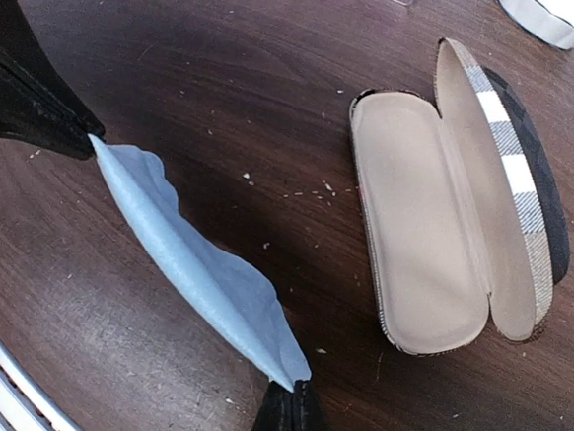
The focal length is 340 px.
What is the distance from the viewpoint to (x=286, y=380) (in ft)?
0.282

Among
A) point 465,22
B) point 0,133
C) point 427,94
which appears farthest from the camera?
point 465,22

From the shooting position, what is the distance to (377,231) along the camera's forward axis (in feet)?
0.557

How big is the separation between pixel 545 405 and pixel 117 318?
26.9 centimetres

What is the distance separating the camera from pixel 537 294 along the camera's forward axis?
0.313 ft

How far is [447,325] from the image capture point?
154 mm

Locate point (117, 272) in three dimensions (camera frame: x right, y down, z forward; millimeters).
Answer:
(-99, 33, 176)

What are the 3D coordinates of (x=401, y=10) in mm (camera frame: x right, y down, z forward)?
(107, -191, 259)

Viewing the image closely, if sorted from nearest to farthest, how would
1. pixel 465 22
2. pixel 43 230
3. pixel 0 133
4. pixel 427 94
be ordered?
pixel 0 133
pixel 43 230
pixel 427 94
pixel 465 22

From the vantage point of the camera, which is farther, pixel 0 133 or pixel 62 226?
pixel 62 226

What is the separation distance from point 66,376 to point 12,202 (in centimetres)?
13.5

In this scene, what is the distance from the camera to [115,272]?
17.6 centimetres

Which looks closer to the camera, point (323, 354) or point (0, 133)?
point (0, 133)

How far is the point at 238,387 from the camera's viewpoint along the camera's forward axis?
0.156 metres

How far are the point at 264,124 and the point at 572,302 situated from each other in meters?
0.246

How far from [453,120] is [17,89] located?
0.205 meters

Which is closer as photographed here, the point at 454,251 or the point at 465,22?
the point at 454,251

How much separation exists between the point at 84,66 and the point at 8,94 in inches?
8.36

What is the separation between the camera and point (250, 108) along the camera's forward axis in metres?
0.215

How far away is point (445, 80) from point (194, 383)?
0.710 feet

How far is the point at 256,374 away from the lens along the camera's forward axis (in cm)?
15.9

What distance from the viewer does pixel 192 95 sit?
0.721ft

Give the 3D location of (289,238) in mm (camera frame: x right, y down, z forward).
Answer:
(1, 12, 184)
